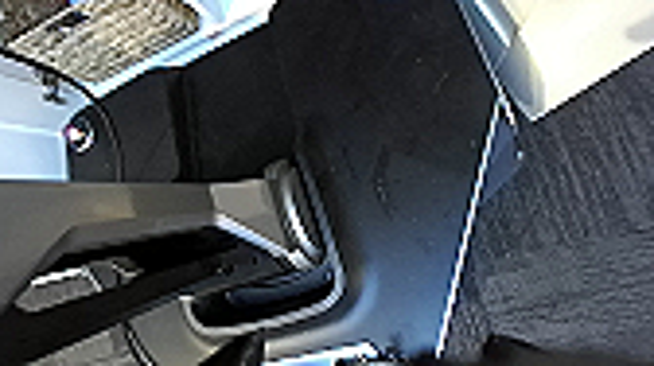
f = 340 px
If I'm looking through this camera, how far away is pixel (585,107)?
584 mm.
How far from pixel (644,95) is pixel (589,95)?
75 mm.
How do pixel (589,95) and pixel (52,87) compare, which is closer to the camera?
Pixel (589,95).
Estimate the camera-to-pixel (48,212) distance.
148 mm.
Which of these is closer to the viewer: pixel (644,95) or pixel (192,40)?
Pixel (644,95).
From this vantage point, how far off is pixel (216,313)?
444 mm.
